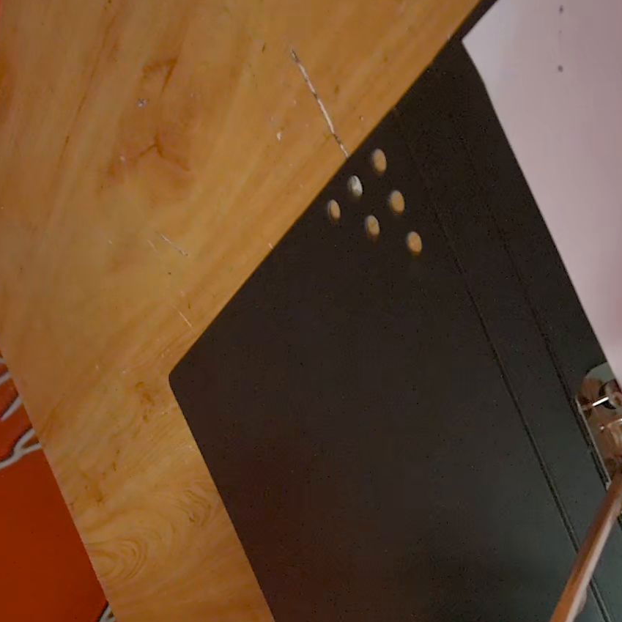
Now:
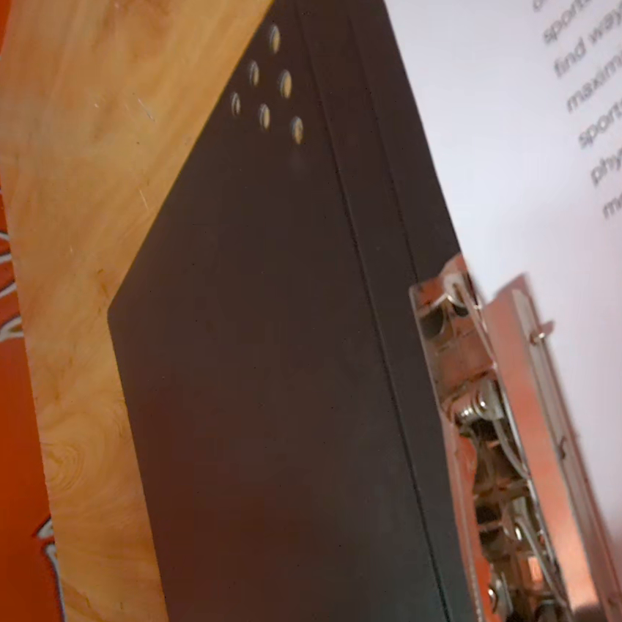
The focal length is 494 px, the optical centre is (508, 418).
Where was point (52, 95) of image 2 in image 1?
[47, 231]
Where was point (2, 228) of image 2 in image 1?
out of view
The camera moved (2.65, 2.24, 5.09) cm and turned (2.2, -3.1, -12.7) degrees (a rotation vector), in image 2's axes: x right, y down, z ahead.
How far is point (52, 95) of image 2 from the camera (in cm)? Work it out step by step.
In image 1: (47, 231)
Lens distortion: small, but non-square pixels can throw off triangulation
Depth by eye ≈ 33.8 cm
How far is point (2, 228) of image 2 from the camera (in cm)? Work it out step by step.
In image 1: out of view, so can't triangulate
Depth by eye ≈ 52.6 cm
